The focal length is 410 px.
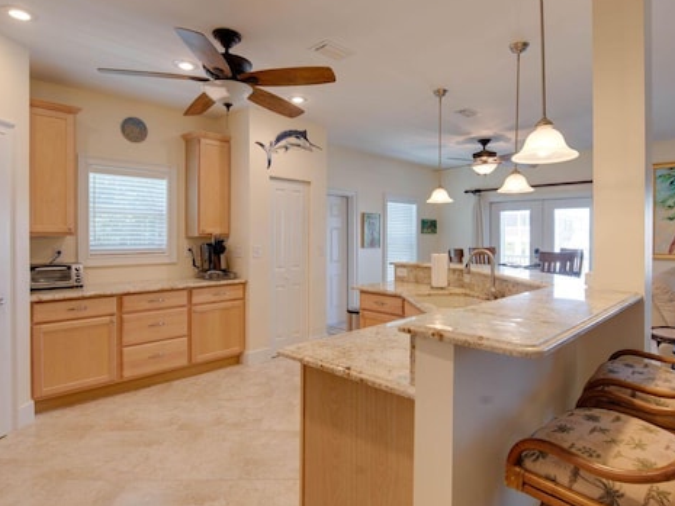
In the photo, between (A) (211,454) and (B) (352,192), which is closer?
(A) (211,454)

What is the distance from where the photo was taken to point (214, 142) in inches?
169

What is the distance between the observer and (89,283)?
384 centimetres

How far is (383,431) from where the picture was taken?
140 cm

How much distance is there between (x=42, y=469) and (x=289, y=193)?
10.5 ft

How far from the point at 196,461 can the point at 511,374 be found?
199 centimetres

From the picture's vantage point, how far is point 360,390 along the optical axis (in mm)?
1459

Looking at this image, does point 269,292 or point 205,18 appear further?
point 269,292

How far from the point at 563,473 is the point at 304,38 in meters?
2.73

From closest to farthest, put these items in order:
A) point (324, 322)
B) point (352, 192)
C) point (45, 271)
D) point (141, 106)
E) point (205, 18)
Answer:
point (205, 18) < point (45, 271) < point (141, 106) < point (324, 322) < point (352, 192)

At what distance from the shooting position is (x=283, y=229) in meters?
4.68

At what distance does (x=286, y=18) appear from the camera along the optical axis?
249 centimetres

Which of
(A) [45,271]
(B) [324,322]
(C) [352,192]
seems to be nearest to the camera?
(A) [45,271]

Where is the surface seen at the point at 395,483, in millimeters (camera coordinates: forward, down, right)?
(1377, 755, 190)

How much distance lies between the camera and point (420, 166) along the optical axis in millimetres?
7291

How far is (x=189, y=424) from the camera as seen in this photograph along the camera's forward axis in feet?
9.91

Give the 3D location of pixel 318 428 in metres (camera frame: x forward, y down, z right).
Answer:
(1.58, 0.66, -0.07)

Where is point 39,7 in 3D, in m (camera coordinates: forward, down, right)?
(2.42, -1.44, -1.74)

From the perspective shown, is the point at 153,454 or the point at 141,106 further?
the point at 141,106

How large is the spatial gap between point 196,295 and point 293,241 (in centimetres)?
128

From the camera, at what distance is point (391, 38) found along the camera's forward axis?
2.72m

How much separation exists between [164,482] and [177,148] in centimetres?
319

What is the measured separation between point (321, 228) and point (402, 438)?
149 inches
